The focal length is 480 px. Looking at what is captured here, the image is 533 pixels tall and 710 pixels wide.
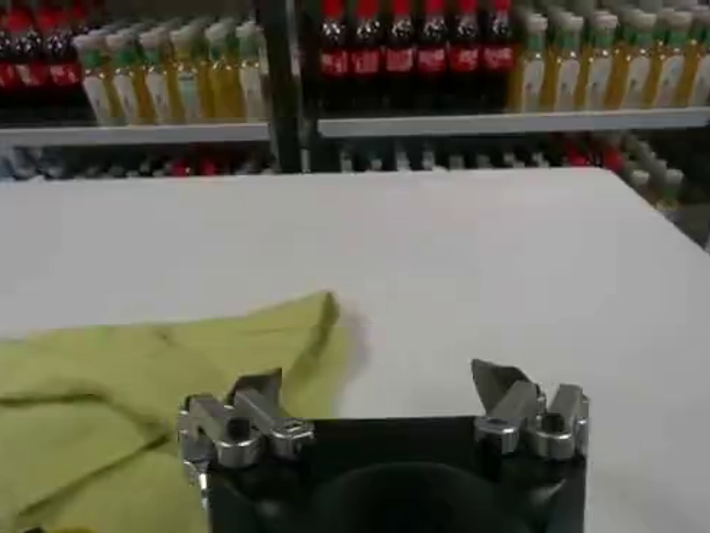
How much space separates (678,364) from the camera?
320 millimetres

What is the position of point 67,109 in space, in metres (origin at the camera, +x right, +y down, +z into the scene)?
(-0.675, -0.367, 1.141)

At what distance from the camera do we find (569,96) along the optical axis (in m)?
1.04

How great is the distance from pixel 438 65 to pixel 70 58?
814mm

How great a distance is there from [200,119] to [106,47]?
0.801 ft

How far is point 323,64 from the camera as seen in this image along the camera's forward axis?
1046mm

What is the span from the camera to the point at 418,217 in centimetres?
52.5

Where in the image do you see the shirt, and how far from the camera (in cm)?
(88, 391), 32.4 cm

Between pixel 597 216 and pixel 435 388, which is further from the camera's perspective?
pixel 597 216

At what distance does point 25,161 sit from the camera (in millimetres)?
1364

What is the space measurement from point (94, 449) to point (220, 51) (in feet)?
3.21

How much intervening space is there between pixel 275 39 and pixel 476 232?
0.66 meters

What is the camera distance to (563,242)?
0.47 m

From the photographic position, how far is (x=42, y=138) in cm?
112.9

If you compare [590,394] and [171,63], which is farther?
[171,63]

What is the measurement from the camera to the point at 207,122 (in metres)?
1.12

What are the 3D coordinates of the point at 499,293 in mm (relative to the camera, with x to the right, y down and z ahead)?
(122, 23, 399)

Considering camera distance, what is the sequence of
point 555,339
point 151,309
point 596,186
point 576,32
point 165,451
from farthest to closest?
1. point 576,32
2. point 596,186
3. point 151,309
4. point 555,339
5. point 165,451
